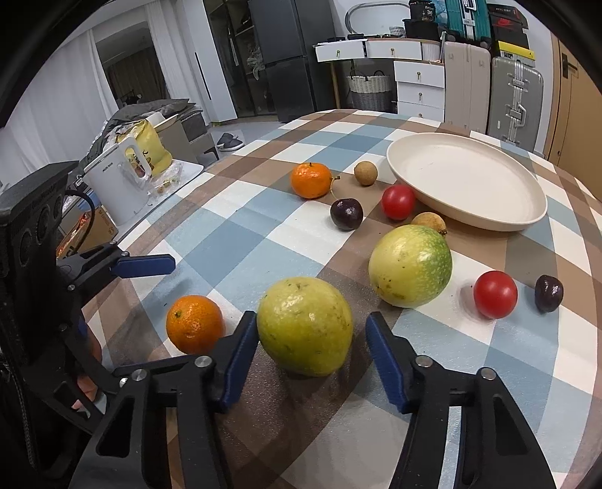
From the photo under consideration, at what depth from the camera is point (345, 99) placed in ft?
5.774

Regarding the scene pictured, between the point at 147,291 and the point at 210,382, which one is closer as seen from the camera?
the point at 210,382

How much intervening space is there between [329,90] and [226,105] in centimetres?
176.7

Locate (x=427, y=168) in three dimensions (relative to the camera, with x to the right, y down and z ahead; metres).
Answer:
(0.149, -0.117, 0.254)

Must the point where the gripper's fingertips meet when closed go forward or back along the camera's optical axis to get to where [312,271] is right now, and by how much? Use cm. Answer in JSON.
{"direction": "forward", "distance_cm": 5.3}

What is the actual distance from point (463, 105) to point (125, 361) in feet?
6.202

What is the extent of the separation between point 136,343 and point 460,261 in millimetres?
299

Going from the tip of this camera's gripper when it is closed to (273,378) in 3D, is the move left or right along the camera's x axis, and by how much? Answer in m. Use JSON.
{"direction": "left", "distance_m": 0.026}

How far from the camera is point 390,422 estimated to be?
0.101 m

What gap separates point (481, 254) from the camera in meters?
0.162

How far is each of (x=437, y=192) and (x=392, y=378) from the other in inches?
8.54

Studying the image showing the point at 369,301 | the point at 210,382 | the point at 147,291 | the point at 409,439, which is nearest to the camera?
the point at 409,439

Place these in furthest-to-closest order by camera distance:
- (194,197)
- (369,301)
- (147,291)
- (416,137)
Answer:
(194,197) > (416,137) > (147,291) > (369,301)

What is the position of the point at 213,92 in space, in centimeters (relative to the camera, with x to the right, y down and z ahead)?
(-144.7, -246.8, 250.4)

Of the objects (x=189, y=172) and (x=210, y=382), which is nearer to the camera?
(x=210, y=382)

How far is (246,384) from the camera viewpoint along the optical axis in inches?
5.11

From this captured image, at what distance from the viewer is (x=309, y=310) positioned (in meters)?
0.101

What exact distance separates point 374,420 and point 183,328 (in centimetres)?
12.9

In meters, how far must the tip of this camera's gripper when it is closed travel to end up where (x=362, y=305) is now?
0.043

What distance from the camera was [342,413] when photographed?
0.362 feet

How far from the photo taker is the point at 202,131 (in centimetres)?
156.7

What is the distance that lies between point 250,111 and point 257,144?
2.802m

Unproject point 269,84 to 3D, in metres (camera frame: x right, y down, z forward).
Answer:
(-0.443, -1.841, 1.878)

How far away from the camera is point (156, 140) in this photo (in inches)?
26.78

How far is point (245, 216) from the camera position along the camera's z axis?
24.8 cm

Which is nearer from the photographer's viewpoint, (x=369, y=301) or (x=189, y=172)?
(x=369, y=301)

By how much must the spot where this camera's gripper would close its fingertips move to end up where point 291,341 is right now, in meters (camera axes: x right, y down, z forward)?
(-0.010, 0.000, -0.031)
